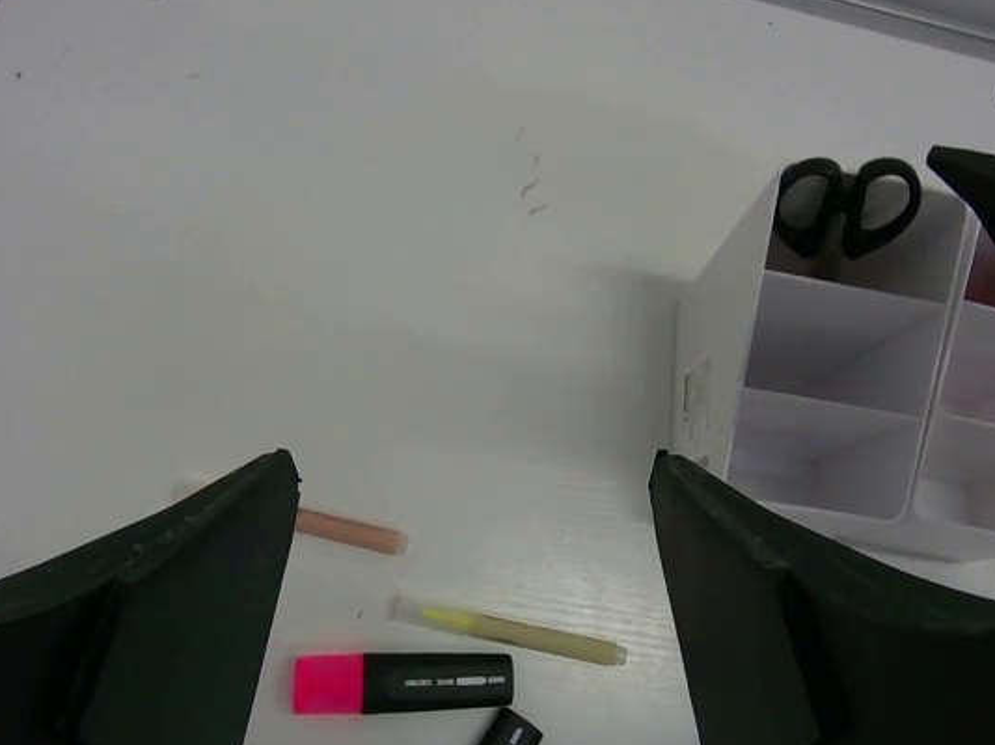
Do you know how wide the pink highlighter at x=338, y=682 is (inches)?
1.0 in

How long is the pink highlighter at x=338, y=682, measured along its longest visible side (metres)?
0.104 m

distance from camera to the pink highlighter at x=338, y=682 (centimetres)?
33.8 cm

